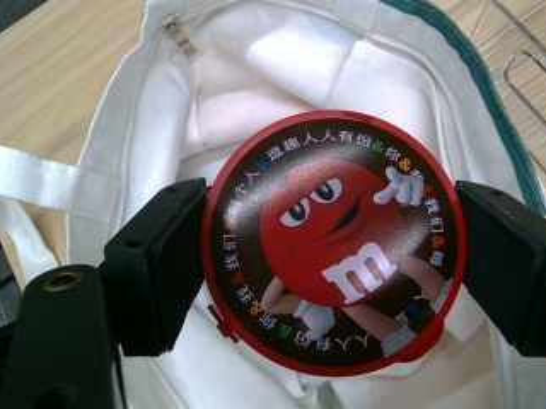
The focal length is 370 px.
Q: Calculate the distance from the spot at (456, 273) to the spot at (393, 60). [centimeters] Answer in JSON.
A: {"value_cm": 18.1}
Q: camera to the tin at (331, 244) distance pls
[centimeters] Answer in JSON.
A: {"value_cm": 7.8}
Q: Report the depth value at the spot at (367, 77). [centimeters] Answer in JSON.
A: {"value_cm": 22.3}
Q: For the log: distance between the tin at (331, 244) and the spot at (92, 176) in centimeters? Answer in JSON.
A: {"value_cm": 17.0}
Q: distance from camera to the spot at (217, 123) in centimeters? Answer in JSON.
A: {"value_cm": 25.7}
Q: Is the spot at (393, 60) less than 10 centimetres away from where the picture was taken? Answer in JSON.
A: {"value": false}
